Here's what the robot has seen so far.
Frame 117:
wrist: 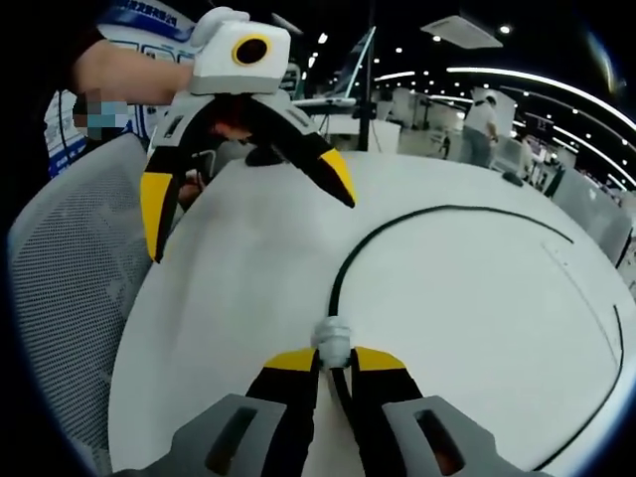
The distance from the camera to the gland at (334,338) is 11.1 cm.
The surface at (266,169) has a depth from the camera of 41.8 cm.
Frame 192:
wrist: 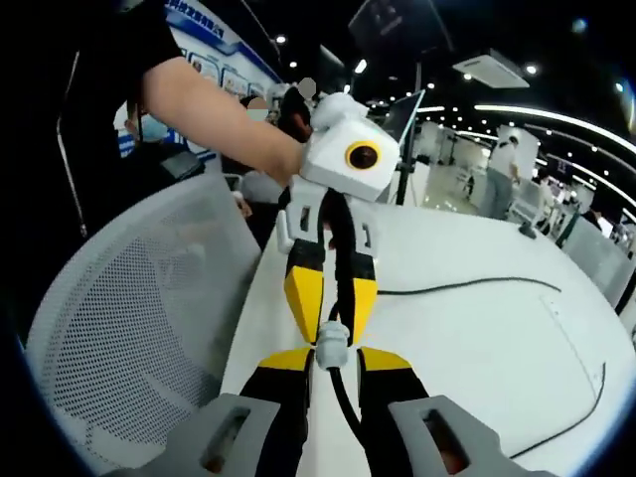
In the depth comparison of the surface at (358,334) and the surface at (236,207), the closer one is the surface at (358,334).
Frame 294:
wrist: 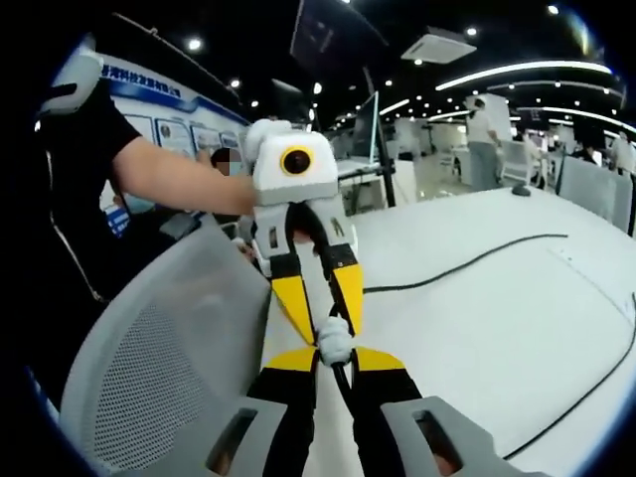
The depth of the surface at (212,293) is 26.6 cm.
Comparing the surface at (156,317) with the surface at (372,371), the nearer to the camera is the surface at (372,371).
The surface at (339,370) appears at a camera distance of 10.3 cm.
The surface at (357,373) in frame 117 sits 7.9 cm from the camera.
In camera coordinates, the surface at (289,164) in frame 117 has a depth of 44.4 cm.
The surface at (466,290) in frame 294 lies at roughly 26.2 cm from the camera.
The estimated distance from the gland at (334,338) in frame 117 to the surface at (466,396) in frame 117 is 10.1 cm.
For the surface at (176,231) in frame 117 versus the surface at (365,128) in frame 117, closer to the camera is the surface at (176,231) in frame 117.
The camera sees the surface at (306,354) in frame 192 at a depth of 9.5 cm.
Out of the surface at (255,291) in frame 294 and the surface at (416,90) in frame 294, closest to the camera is the surface at (255,291) in frame 294.
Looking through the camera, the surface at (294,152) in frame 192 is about 24.8 cm away.
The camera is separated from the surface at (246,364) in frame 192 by 18.9 cm.
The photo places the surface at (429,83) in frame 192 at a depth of 342.3 cm.
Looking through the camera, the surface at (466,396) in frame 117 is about 8.7 cm away.
